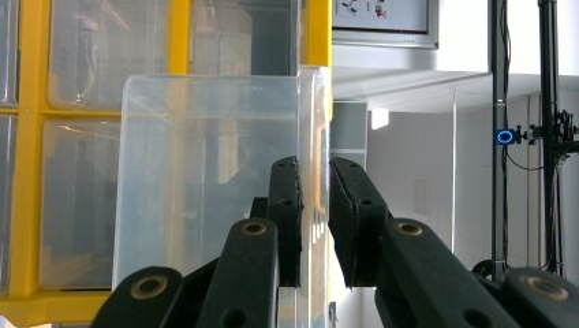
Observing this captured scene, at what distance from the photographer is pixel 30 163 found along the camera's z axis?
0.188m

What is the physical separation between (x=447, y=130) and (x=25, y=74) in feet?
7.468

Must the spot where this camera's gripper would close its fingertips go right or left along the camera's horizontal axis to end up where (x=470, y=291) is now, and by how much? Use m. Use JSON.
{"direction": "right", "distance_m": 0.023}

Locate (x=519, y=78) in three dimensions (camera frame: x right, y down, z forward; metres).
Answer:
(1.180, -0.436, 1.504)

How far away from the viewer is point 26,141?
189 millimetres

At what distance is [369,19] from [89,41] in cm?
154.1

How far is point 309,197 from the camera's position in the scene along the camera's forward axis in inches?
3.50

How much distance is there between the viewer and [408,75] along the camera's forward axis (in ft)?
5.095

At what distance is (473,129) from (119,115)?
7.070 ft

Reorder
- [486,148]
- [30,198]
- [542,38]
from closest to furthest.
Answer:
[30,198]
[542,38]
[486,148]

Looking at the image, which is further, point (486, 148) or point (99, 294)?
point (486, 148)

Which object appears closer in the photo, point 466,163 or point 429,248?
point 429,248

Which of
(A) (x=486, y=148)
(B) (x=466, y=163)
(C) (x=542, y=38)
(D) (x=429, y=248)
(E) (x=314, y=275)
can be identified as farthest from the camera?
(B) (x=466, y=163)

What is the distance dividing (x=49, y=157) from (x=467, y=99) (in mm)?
2113

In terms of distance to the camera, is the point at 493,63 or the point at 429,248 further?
the point at 493,63

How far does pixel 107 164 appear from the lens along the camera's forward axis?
20.0 centimetres

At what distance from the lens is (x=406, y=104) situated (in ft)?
6.639

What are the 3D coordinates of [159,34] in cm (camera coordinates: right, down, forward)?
(-8.9, -8.8, 20.2)

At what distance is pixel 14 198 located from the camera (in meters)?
0.187

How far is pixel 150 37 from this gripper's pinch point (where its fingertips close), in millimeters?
166

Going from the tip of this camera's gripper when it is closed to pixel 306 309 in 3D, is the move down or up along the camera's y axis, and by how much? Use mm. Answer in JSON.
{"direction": "down", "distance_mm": 36}

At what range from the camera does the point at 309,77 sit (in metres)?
0.090

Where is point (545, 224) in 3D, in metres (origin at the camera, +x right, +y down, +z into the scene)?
(1.026, 0.243, 1.177)

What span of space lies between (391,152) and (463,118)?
2.284 feet

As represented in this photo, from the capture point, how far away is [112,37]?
0.671 feet

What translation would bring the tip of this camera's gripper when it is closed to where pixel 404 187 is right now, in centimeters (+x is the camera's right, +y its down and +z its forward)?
(94.5, 19.1, 232.1)

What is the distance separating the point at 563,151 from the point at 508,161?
0.353m
